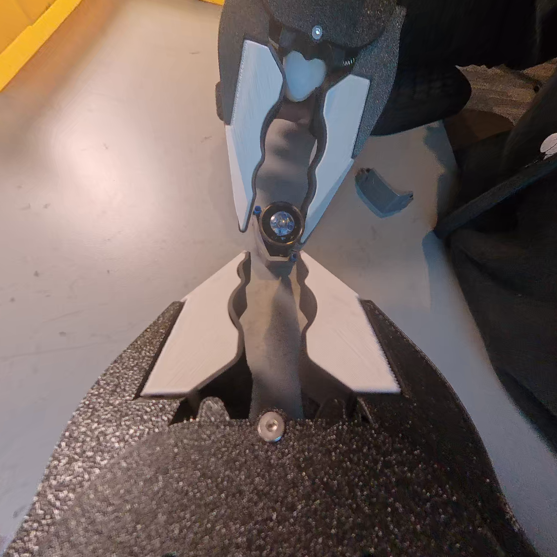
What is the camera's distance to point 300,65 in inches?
5.53

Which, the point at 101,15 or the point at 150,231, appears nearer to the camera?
the point at 150,231

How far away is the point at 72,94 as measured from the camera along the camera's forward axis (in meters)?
0.213

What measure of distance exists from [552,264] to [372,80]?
150 millimetres

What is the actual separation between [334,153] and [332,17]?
0.199 ft

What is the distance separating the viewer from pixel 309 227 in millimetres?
165

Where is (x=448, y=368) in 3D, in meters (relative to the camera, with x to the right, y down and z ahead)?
(0.122, 0.065, 0.168)

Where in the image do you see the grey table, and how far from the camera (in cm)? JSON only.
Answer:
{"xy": [120, 180], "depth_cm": 18.9}

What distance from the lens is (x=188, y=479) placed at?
4.4cm

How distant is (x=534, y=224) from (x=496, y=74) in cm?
51.6

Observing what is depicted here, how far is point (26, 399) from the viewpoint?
0.432 ft

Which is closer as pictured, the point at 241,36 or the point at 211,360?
the point at 211,360

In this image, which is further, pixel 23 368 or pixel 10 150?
pixel 10 150

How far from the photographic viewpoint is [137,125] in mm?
210

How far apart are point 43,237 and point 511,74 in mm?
762

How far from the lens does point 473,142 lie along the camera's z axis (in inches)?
9.98

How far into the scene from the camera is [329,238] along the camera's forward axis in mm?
194

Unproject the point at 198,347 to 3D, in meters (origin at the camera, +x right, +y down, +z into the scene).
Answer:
(-0.026, 0.022, 0.075)
